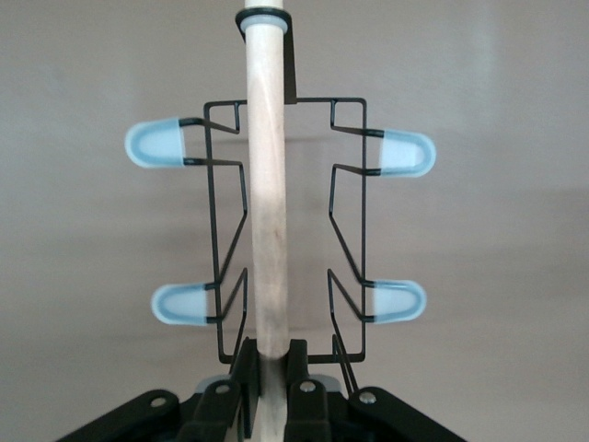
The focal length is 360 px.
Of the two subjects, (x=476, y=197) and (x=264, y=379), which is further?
(x=476, y=197)

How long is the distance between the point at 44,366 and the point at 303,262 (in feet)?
1.229

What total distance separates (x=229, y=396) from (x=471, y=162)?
420 millimetres

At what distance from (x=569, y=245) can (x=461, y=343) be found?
0.185m

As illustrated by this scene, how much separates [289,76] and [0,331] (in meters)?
0.522

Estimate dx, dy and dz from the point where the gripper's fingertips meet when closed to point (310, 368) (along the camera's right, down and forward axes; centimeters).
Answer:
(2.7, 11.5, 27.6)

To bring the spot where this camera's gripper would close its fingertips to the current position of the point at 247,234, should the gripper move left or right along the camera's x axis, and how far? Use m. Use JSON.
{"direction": "left", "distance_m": 0.053}

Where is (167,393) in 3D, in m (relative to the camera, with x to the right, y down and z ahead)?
(-0.042, 0.054, 0.114)

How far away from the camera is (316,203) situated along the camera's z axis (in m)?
0.443

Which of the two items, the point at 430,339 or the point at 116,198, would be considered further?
the point at 430,339

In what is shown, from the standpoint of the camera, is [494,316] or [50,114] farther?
[494,316]

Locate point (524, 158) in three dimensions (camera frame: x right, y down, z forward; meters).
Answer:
(0.279, -0.081, 0.435)

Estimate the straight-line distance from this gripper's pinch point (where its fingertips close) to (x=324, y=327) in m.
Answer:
0.315

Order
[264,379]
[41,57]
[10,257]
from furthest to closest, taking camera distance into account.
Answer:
[10,257] → [41,57] → [264,379]

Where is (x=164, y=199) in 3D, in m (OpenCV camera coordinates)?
(-0.165, -0.032, 0.441)

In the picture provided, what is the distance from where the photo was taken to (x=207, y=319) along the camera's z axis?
0.165m

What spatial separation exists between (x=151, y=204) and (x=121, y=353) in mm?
205

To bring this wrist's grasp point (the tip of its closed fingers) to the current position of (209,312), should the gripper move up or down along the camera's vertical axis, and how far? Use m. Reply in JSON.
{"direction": "up", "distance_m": 0.021}

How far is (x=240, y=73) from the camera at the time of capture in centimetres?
41.8

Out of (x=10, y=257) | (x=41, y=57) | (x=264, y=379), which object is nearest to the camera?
(x=264, y=379)

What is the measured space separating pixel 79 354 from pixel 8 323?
0.099 metres

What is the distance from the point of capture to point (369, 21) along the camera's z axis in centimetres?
41.1

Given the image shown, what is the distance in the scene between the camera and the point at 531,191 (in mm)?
441

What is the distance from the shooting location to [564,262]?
0.455m

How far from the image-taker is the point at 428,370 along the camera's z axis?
0.478 meters

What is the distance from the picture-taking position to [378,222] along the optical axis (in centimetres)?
44.7

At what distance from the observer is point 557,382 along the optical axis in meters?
0.482
